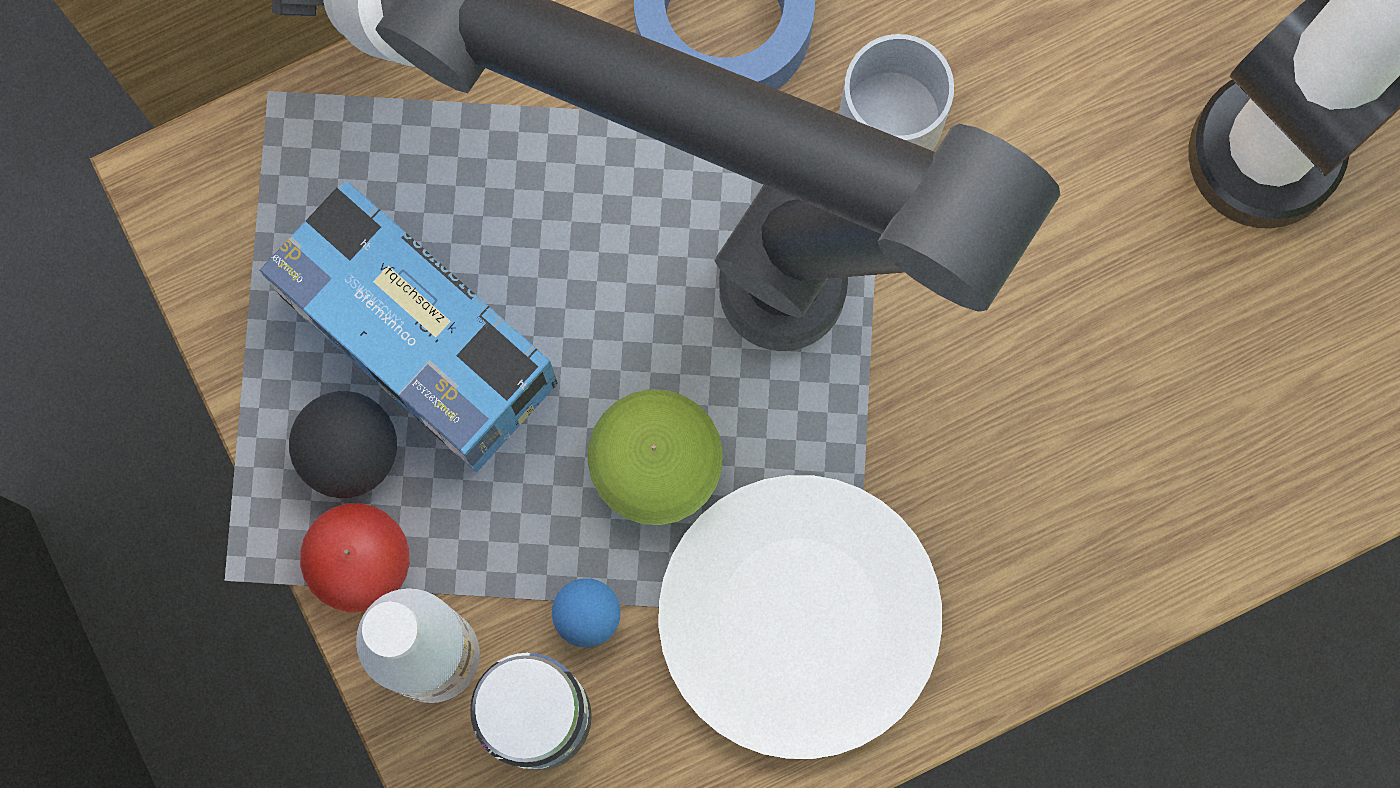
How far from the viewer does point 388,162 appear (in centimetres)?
174.3

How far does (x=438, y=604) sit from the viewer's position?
1555 mm

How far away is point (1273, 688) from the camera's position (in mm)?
2632

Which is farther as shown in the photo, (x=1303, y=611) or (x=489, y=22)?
(x=1303, y=611)

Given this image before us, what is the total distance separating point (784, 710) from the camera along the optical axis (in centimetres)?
168.0

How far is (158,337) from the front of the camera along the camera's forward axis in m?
2.688

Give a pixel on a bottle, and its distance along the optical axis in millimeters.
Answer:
(417, 646), 1493 millimeters

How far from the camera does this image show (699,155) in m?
1.368

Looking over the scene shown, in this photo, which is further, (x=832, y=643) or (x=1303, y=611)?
(x=1303, y=611)

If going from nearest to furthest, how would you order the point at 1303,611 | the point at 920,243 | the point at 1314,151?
the point at 920,243
the point at 1314,151
the point at 1303,611

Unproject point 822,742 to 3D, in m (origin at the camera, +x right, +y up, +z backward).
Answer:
(0.076, -0.215, -1.668)

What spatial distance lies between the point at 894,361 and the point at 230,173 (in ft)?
1.458

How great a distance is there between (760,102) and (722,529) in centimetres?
41.8

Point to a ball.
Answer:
(342, 444)

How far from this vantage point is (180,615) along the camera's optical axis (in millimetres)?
2645

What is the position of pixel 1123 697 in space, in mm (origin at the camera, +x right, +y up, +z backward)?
(412, -295, -2631)

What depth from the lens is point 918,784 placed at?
2.619m

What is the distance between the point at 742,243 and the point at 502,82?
0.892 feet

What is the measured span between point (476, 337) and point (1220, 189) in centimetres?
47.9
